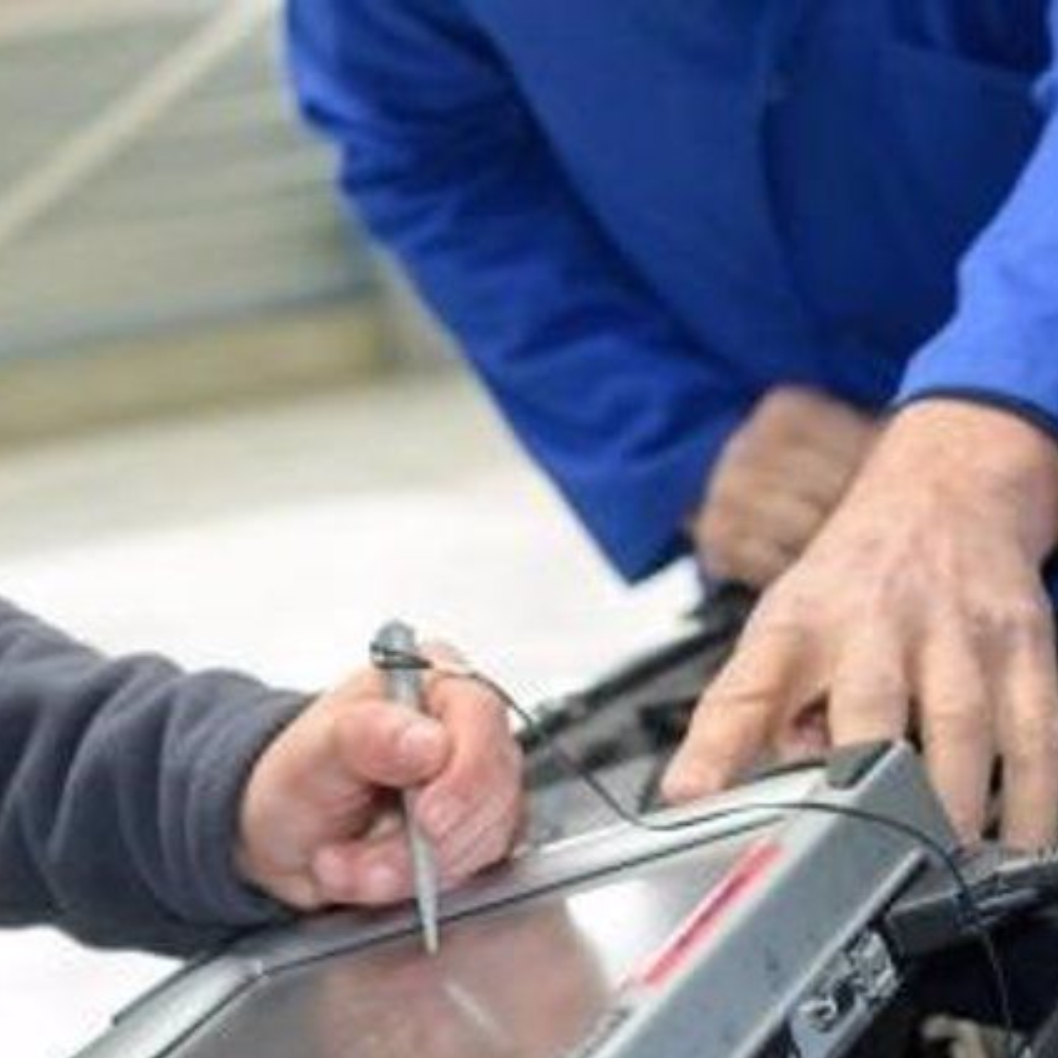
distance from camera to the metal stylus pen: 1.83 m
